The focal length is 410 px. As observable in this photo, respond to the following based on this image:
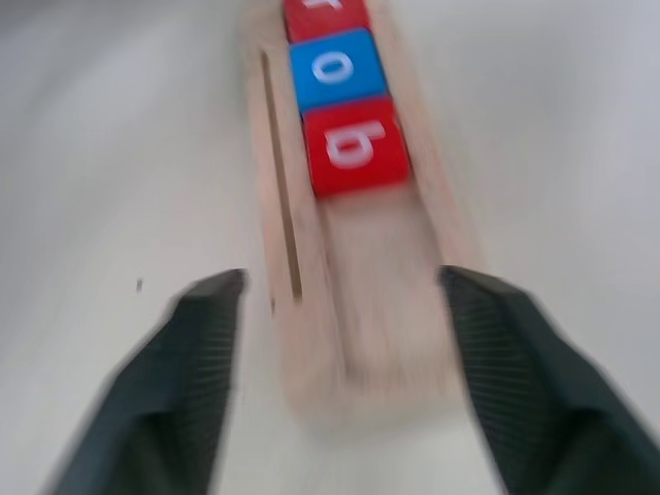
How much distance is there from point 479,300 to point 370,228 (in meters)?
0.056

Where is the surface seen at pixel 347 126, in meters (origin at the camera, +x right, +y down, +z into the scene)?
(0.007, -0.039, 0.132)

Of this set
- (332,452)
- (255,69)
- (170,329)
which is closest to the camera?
(170,329)

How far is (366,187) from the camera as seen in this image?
13.0 cm

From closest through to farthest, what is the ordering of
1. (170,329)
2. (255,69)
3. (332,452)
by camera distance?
(170,329)
(332,452)
(255,69)

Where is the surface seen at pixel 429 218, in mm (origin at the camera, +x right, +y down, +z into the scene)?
(33, -9, 127)

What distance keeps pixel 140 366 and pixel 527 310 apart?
0.067 meters

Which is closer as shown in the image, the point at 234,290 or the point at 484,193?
the point at 234,290

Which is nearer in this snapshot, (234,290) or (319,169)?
(234,290)

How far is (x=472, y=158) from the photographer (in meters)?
0.141

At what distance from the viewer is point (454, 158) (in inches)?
5.63

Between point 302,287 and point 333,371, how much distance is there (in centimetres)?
2.6

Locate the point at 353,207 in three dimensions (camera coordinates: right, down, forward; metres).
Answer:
(0.010, -0.013, 0.134)

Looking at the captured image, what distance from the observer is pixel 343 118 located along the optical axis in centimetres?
13.3

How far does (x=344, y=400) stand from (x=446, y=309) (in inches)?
1.52

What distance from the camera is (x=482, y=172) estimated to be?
0.455ft

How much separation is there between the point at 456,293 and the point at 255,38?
0.441 feet

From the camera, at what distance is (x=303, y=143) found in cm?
13.8

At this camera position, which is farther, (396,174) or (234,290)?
(396,174)

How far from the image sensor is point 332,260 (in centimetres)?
12.9

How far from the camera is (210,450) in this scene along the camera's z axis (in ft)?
0.229

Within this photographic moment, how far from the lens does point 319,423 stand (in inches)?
4.50
